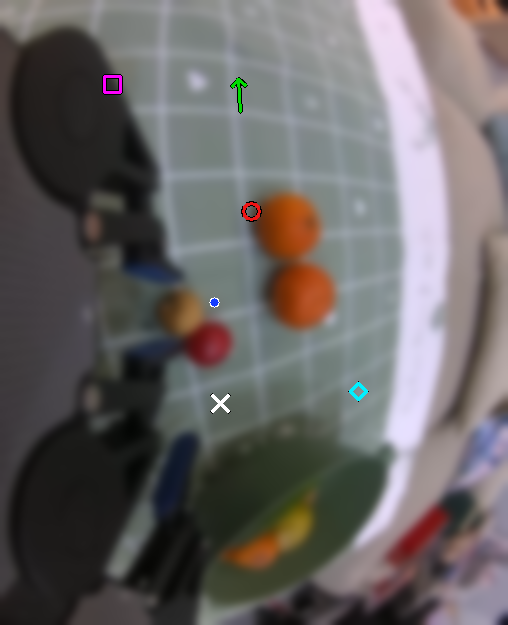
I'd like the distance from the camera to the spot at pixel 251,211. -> Around 18.6 centimetres.
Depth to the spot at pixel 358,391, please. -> Around 28.8 centimetres.
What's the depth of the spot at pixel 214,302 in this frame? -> Around 18.7 centimetres.
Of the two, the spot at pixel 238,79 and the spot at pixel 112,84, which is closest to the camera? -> The spot at pixel 112,84.
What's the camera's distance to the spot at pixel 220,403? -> Around 20.5 centimetres.
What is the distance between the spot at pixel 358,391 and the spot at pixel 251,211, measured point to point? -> Around 21.7 centimetres.
